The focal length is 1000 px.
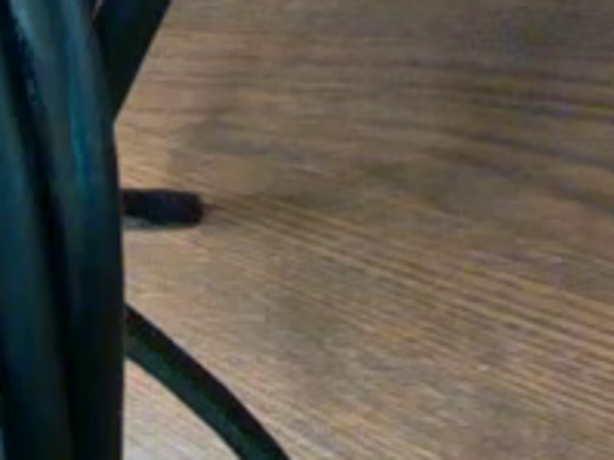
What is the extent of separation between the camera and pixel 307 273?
0.272m

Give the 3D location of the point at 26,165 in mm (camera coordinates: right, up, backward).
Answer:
(-23, 6, -81)

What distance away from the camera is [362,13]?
0.974 ft

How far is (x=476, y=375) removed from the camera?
23.6 cm

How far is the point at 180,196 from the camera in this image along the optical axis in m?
0.302

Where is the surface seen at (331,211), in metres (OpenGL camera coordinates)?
(0.005, 0.005, -0.275)

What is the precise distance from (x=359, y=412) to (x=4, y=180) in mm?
177

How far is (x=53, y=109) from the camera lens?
3.25 inches

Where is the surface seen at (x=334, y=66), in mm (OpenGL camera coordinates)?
(6, 45, -295)

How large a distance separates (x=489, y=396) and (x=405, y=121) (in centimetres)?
7.8

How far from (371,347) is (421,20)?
90 mm

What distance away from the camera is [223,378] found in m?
0.273

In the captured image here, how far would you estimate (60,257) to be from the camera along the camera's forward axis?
82mm

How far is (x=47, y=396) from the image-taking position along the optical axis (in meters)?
0.076

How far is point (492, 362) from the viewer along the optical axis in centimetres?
23.5
